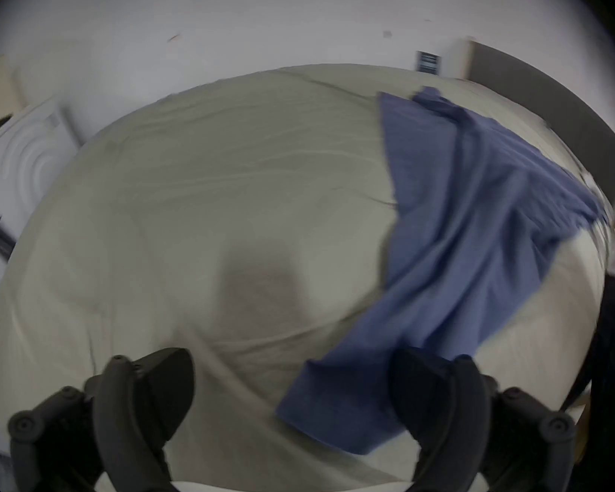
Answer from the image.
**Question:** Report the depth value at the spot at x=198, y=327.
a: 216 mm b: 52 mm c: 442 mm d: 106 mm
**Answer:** d

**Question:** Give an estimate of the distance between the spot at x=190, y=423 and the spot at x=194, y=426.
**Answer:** 3 mm.

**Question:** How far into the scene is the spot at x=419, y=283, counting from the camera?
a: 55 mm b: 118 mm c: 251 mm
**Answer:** b

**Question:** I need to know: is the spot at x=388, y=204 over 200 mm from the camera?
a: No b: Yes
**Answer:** a

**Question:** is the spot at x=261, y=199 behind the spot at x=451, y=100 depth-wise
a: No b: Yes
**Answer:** a

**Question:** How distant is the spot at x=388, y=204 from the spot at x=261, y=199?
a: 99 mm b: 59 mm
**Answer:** a

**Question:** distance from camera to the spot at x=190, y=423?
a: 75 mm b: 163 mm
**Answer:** a

